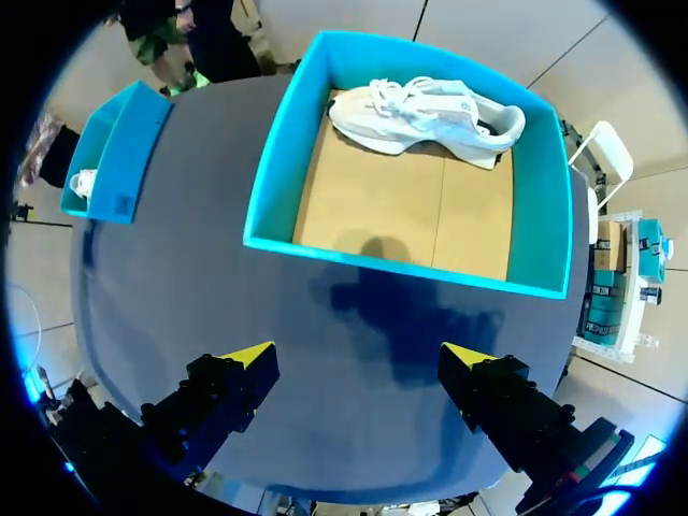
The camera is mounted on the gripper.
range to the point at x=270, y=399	0.326 meters
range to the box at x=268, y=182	0.192 meters
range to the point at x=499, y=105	0.227 meters
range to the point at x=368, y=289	0.327 meters
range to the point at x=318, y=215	0.317 meters
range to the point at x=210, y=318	0.319 meters
